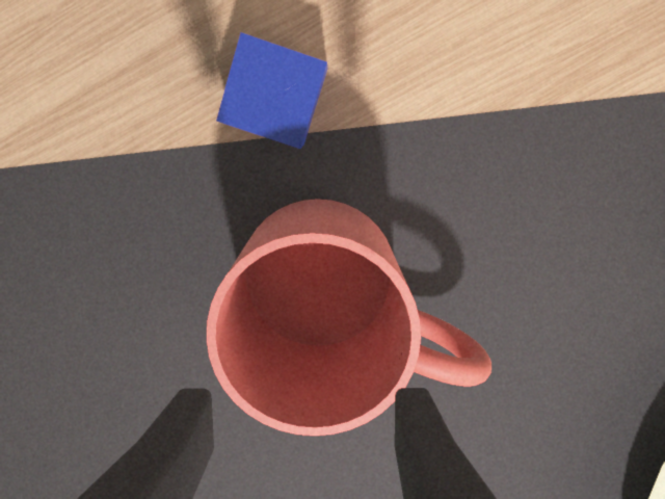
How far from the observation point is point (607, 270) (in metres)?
0.27

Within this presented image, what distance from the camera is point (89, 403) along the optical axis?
0.29 m

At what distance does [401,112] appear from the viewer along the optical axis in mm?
258

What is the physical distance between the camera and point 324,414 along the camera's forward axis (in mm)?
213

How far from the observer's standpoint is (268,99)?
0.22 metres

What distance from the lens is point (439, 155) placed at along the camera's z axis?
0.26 meters

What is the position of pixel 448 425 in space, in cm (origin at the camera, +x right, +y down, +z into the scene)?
(5.6, 8.5, 29.0)

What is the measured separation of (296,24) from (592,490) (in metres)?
0.26

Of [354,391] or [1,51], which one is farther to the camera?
[1,51]

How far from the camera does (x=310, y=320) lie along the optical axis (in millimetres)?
274

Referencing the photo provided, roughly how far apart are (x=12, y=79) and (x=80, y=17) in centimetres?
4.0

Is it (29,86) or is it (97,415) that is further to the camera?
(97,415)

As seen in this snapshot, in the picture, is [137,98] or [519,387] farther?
[519,387]

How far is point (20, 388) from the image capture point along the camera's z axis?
0.28 metres

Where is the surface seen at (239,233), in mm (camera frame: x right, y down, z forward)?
(-42, -7, 269)

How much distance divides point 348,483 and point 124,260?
153 millimetres

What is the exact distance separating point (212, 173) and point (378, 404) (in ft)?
0.41
